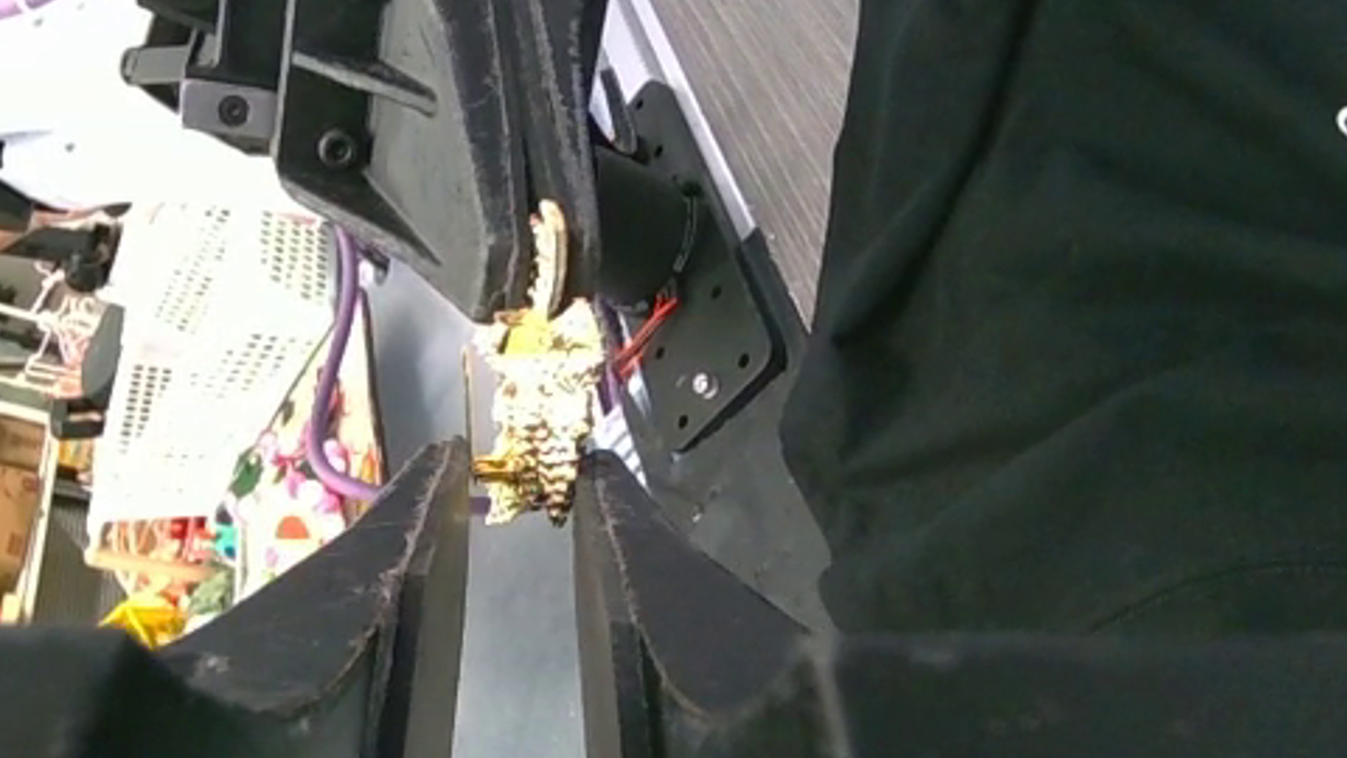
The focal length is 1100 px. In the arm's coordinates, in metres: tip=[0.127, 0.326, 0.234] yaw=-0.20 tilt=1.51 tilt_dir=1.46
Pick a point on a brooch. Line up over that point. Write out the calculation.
Brooch: pixel (537, 436)
Spot straight below the gripper: (1282, 707)
Gap right in the picture ~ 0.008 m (measured parallel to the ground, though from here the point appears left of the landing spot)
Gap up in the picture ~ 0.001 m
Picture right, in the arm's axes = (cos(yaw), sin(yaw)) = (cos(-0.20), sin(-0.20)) = (0.980, -0.199)
Picture up, in the arm's axes = (-sin(yaw), cos(yaw)) = (0.199, 0.980)
Move = gap right * picture right + gap up * picture up = 0.008 * (0.980, -0.199) + 0.001 * (0.199, 0.980) = (0.008, -0.001) m
New position = tip + move = (0.127, 0.326) + (0.008, -0.001) = (0.135, 0.325) m
Distance to move = sqrt(0.008**2 + (-0.001)**2) = 0.008 m
Lined up already (within 0.02 m)? 0.008 < 0.02, so yes
